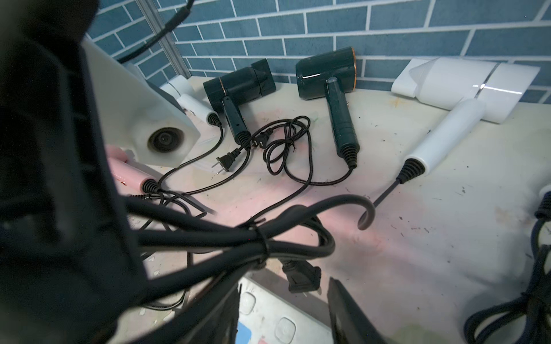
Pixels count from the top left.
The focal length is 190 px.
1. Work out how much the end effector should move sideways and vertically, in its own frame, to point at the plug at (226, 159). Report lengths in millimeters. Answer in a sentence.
The in-plane displacement from the gripper axis to the plug at (226, 159) amounts to 87 mm left and 31 mm down.
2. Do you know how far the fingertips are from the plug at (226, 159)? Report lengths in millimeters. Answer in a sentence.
The separation between the fingertips and the plug at (226, 159) measures 256 mm.
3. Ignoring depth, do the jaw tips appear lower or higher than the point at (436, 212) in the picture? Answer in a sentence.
The jaw tips are lower in the picture.
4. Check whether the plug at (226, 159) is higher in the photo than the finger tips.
Yes.
